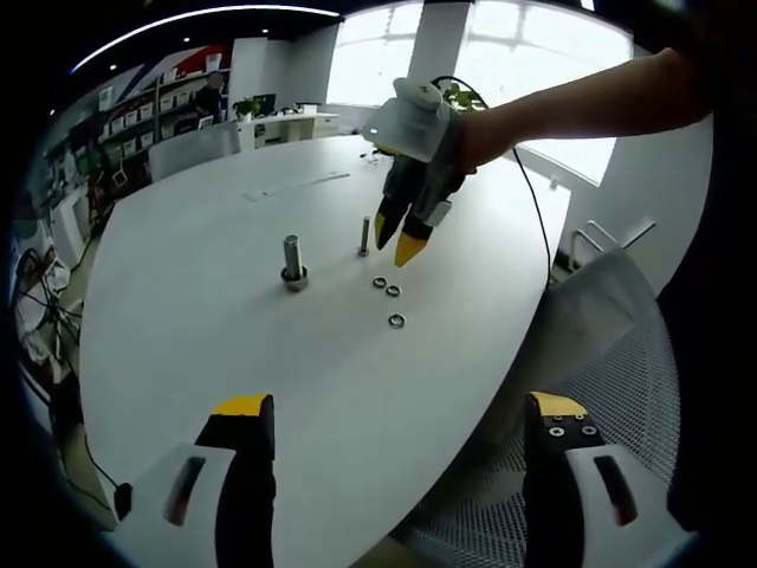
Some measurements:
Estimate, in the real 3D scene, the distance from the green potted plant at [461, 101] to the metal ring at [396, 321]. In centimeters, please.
Approximately 89.7cm.

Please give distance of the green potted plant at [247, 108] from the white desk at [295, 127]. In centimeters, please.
Approximately 74.9cm.

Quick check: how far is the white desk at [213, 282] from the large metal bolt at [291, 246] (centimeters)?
Approximately 13.9cm.

